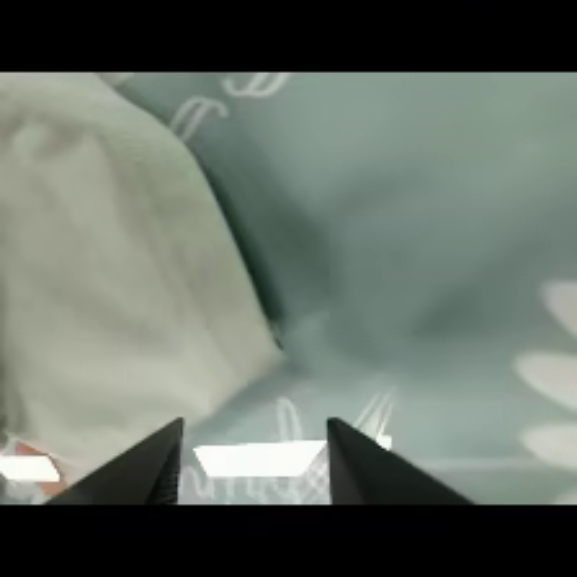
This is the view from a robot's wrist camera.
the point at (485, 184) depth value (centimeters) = 15
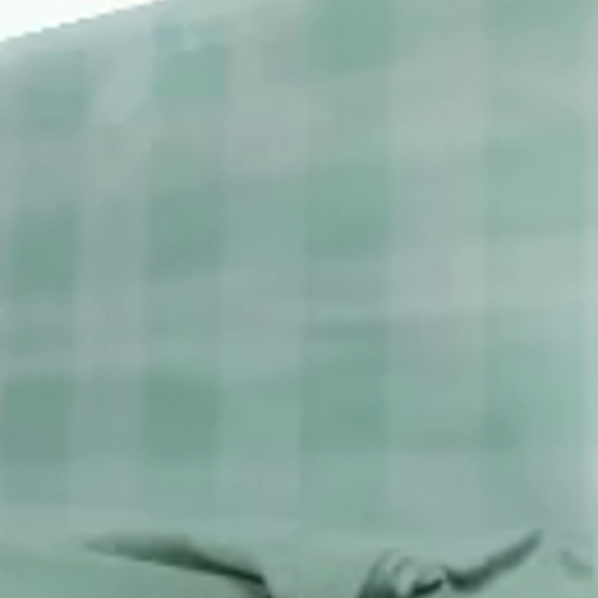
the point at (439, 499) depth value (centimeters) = 41
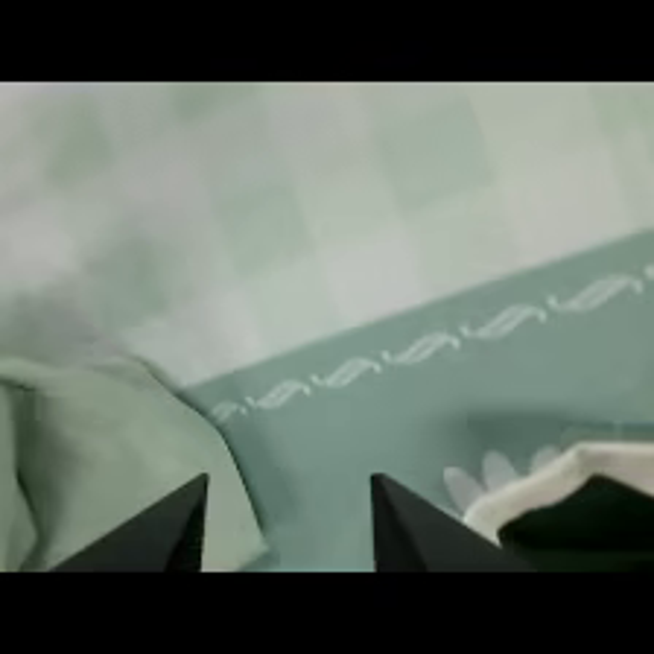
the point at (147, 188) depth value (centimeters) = 33
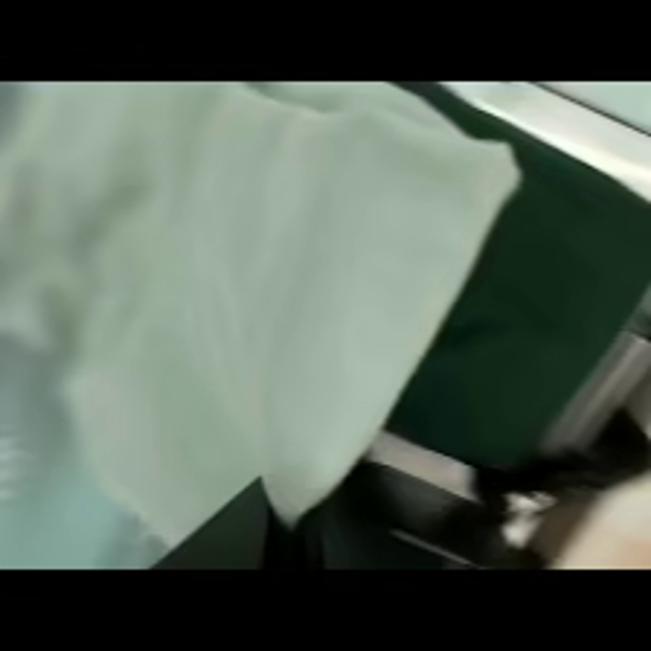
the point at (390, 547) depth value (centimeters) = 14
